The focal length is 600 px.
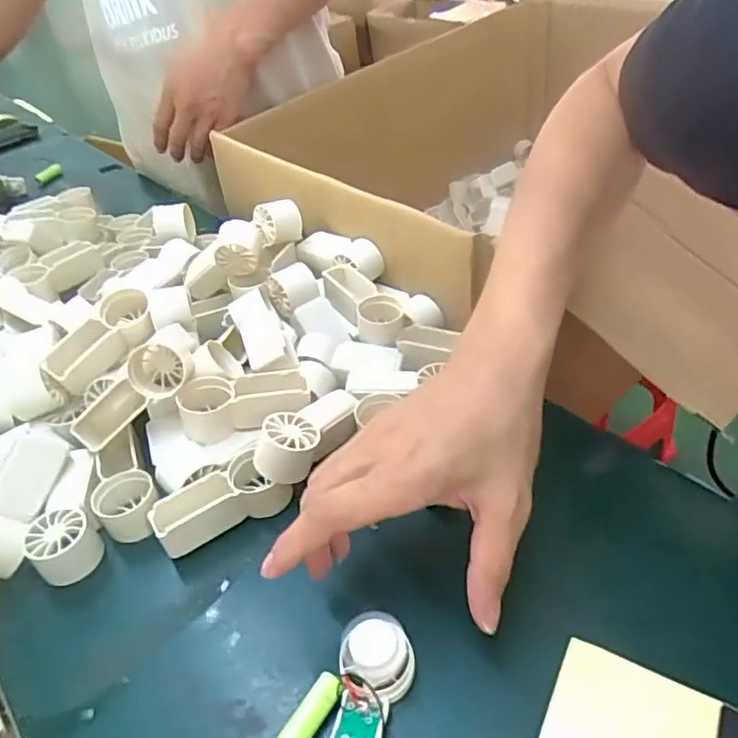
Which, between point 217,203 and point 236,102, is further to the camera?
point 217,203

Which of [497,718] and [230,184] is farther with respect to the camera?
[230,184]

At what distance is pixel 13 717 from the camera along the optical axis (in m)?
0.338

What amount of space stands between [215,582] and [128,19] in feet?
2.439

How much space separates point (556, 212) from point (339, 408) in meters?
0.199

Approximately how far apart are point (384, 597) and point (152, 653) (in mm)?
140

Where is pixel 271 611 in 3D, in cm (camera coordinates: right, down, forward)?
(-5.9, 14.7, 36.9)

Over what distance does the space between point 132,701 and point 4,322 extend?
1.233 ft

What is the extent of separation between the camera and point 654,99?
0.347 m

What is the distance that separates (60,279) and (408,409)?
1.506 ft

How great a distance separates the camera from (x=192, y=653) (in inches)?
14.02

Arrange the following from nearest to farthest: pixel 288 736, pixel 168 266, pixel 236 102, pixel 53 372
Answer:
pixel 288 736 < pixel 53 372 < pixel 168 266 < pixel 236 102

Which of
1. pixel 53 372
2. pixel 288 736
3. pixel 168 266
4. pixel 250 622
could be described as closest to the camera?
pixel 288 736

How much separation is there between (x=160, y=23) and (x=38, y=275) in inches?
14.77

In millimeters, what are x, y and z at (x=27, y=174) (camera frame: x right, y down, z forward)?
(-582, -332, 1042)

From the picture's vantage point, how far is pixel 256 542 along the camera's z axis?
406 millimetres

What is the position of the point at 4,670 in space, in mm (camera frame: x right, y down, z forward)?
(-212, 176, 359)

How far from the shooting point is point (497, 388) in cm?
31.2

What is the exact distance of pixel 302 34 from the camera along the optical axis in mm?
742

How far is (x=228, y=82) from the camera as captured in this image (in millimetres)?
726

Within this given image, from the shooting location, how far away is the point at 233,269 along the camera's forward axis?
545 mm

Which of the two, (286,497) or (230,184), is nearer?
(286,497)

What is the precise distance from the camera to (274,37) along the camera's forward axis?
2.426ft
